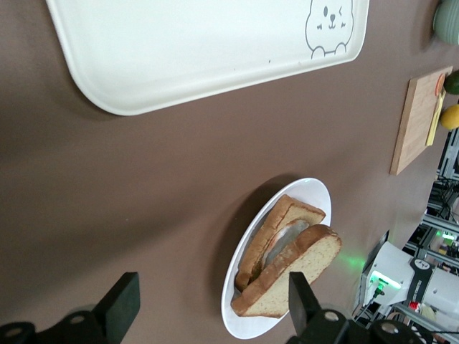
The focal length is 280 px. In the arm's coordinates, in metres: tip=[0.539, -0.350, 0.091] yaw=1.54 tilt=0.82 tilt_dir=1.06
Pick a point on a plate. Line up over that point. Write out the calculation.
Plate: at (247, 328)
Where the gripper would land: (140, 218)
Gap right in the picture ≈ 0.098 m
Gap up in the picture ≈ -0.197 m
Picture right, in the arm's axes = (cos(yaw), sin(yaw)) = (cos(1.54), sin(1.54)) = (0.031, 1.000)
Picture up, in the arm's axes = (-sin(yaw), cos(yaw)) = (-1.000, 0.031)
Move = gap right × picture right + gap up × picture up = 0.098 × (0.031, 1.000) + (-0.197) × (-1.000, 0.031) = (0.200, 0.092) m
Goal = tip + move = (0.539, -0.350) + (0.200, 0.092) = (0.739, -0.258) m
Distance to move = √(0.200² + 0.092²) = 0.220 m
Already lined up (within 0.02 m)? 0.220 ≥ 0.02, so no
